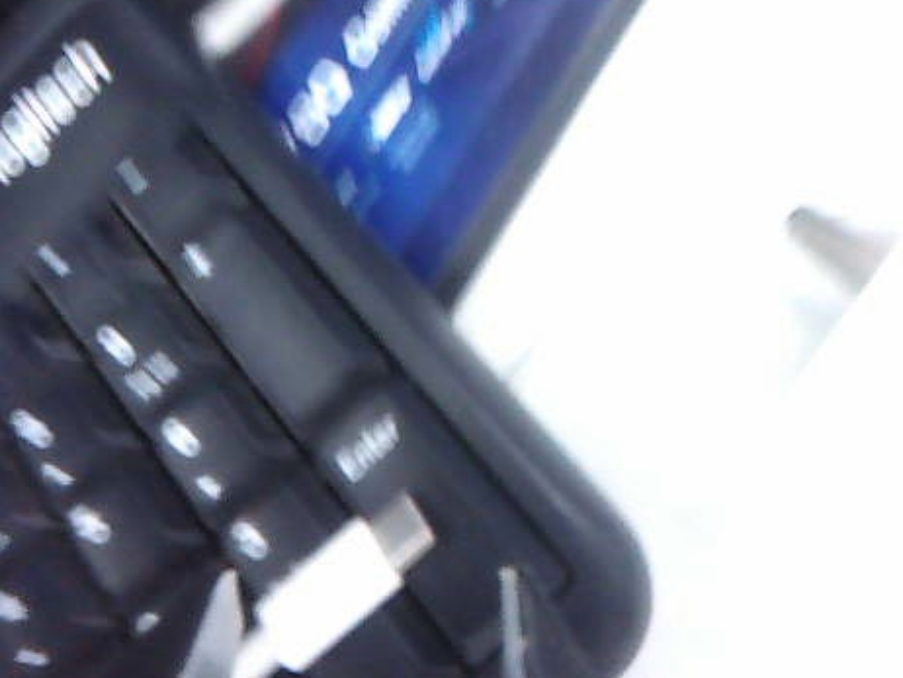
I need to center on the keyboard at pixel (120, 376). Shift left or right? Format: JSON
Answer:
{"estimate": "left"}
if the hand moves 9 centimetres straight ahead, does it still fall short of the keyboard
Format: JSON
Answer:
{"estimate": false}
